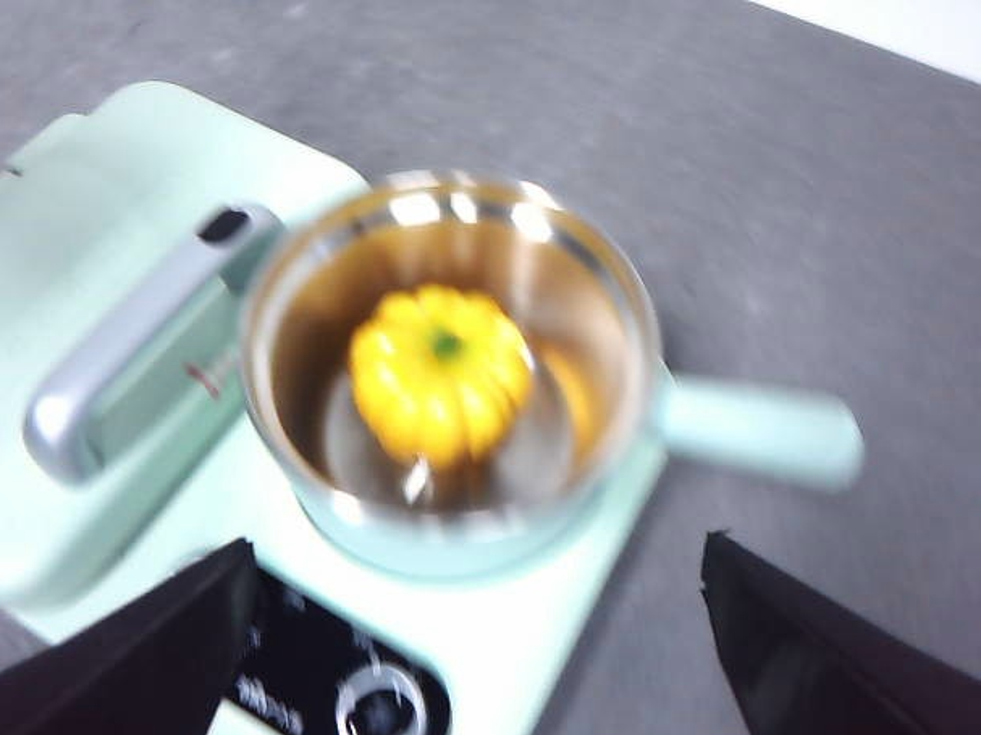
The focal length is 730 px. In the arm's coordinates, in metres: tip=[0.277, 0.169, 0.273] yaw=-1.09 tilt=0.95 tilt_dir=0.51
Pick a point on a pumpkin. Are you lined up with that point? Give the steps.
Pumpkin: pixel (440, 369)
Where the gripper would land if lowered vertically: (491, 730)
Error right in the image ~ -0.021 m
Error up in the image ~ 0.127 m
Image right, in the arm's axes = (cos(yaw), sin(yaw)) = (cos(-1.09), sin(-1.09)) = (0.462, -0.887)
Image up, in the arm's axes = (-sin(yaw), cos(yaw)) = (0.887, 0.462)
Move = error right * image right + error up * image up = -0.021 * (0.462, -0.887) + 0.127 * (0.887, 0.462) = (0.103, 0.077) m
Goal = tip + move = (0.277, 0.169) + (0.103, 0.077) = (0.380, 0.246) m
Distance to move = sqrt(0.103**2 + 0.077**2) = 0.129 m
Lined up (within 0.02 m)? 0.129 >= 0.02, so no
